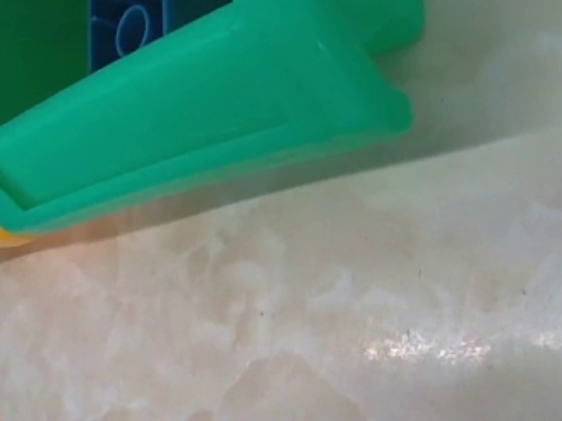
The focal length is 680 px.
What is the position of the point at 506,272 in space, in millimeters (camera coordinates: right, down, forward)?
(38, 10, 114)

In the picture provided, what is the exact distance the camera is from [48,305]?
23.2 centimetres

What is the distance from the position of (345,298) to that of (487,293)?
3.2 cm

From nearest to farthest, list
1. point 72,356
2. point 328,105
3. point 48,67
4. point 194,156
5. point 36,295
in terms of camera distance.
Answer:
point 328,105 < point 194,156 < point 48,67 < point 72,356 < point 36,295

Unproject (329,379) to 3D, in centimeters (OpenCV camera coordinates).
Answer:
(1.0, 3.5, 14.0)

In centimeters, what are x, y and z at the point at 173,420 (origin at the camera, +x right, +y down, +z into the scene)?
(-2.8, 5.4, 17.6)

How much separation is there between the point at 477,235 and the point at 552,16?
0.04 m

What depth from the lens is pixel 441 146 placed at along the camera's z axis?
124 millimetres

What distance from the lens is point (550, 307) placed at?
0.11m

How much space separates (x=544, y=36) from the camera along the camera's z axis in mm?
111

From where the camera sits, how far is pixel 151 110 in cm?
12.1

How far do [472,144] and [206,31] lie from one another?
0.167ft

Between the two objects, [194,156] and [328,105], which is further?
[194,156]

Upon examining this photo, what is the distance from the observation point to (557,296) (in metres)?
0.11

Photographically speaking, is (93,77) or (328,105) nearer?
(328,105)

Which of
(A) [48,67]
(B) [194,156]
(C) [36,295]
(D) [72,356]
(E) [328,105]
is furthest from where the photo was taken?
(C) [36,295]

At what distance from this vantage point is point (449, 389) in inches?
4.73

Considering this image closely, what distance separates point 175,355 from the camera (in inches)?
7.01

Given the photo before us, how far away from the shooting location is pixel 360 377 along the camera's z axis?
13.4cm

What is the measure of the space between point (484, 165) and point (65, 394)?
16.0 cm

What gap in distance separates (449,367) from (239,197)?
0.07 m

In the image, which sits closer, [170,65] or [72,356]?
[170,65]

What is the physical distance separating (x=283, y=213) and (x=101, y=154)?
0.138 feet
